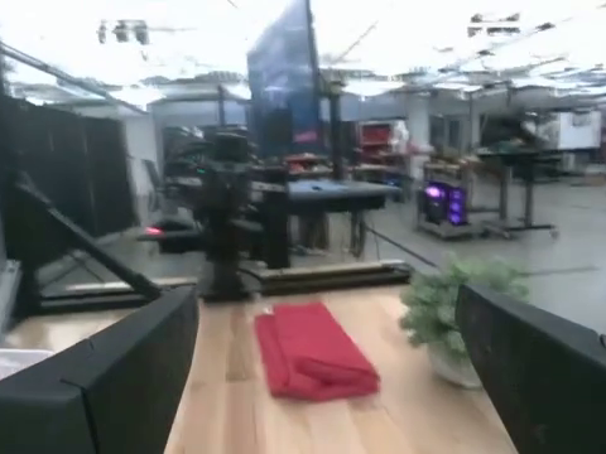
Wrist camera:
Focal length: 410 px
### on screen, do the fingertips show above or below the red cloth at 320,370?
above

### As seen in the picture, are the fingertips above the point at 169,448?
yes

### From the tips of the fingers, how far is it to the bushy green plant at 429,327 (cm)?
36.5cm

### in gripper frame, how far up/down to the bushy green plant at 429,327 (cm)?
down 19.5cm

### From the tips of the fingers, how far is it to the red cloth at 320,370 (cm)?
38.9cm

